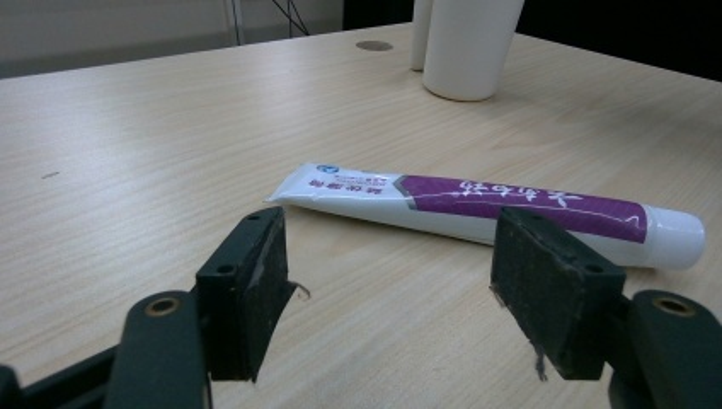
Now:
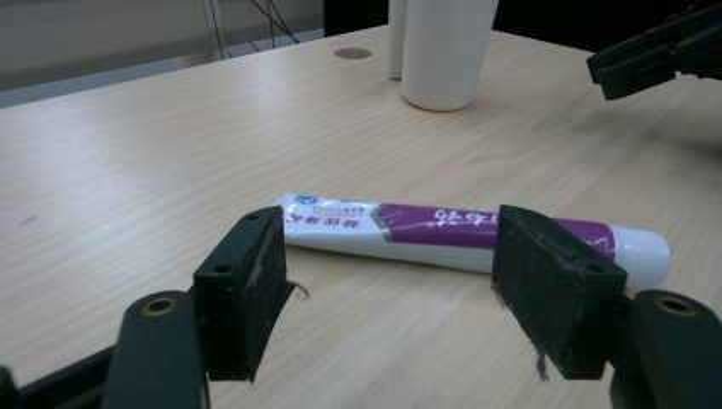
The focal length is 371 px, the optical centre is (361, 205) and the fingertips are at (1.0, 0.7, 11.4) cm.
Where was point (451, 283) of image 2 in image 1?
[474, 257]
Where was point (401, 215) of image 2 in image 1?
[425, 186]
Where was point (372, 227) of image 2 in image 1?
[395, 195]
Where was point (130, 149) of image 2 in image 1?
[151, 117]
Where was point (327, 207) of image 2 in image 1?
[349, 176]
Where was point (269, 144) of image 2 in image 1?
[290, 120]
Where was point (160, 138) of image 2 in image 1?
[182, 110]
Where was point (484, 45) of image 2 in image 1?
[506, 45]
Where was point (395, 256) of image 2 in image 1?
[418, 226]
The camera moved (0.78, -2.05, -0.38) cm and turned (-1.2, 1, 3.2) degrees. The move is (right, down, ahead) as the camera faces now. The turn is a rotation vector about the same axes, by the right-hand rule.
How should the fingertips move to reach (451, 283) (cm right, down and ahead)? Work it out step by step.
Same point in image 1: (474, 257)
Lens distortion: small
With the camera's turn undone = (474, 257) rotated by (1.2, -1, -3.2) degrees = (469, 243)
Disparity in y = 243 - 283 = -40 px
Pixels from centre = 243 - 205 = 38 px
Depth = (focal length * move down - pixels from centre * move ahead) / disparity = (371 * (-2.05) - 38 * (-0.38)) / (-40) = (-760.55 - (-14.44)) / (-40) = -746.11 / (-40) = 18.7 cm
Right of the camera = (x - centre x) * depth / focal length = (451 - 361) * 18.7 / 371 = 4.5 cm
Down from the camera = (y - centre y) * depth / focal length = (283 - 205) * 18.7 / 371 = 3.9 cm
Offset = (right, down, depth) - fingertips = (4.5, 3.9, 18.7) - (1.0, 0.7, 11.4) = (3.5, 3.2, 7.3) cm
Between the fingers? no
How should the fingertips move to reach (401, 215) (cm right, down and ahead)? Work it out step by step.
Same point in image 1: (425, 186)
Lens distortion: small
With the camera's turn undone = (425, 186) rotated by (1.2, -1, -3.2) degrees = (417, 175)
Disparity in y = 175 - 215 = -40 px
Pixels from centre = 175 - 205 = -30 px
Depth = (focal length * move down - pixels from centre * move ahead) / disparity = (371 * (-2.05) - (-30) * (-0.38)) / (-40) = (-760.55 - 11.4) / (-40) = -771.95 / (-40) = 19.3 cm
Right of the camera = (x - centre x) * depth / focal length = (401 - 361) * 19.3 / 371 = 2.1 cm
Down from the camera = (y - centre y) * depth / focal length = (215 - 205) * 19.3 / 371 = 0.5 cm
Offset = (right, down, depth) - fingertips = (2.1, 0.5, 19.3) - (1.0, 0.7, 11.4) = (1.1, -0.2, 7.9) cm
Between the fingers? no
